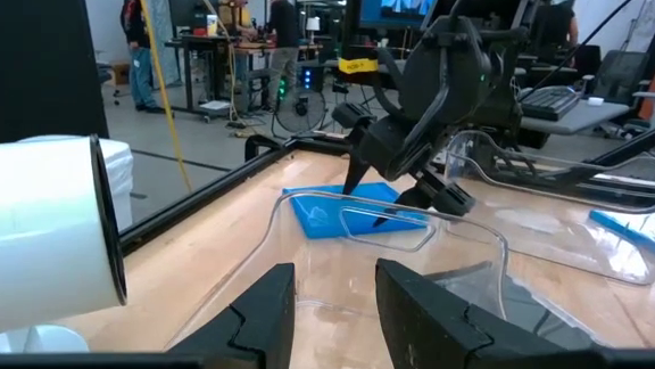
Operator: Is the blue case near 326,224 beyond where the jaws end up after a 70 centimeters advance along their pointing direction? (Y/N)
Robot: N
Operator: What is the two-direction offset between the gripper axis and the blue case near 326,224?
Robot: right: 2.4 centimeters and down: 12.6 centimeters
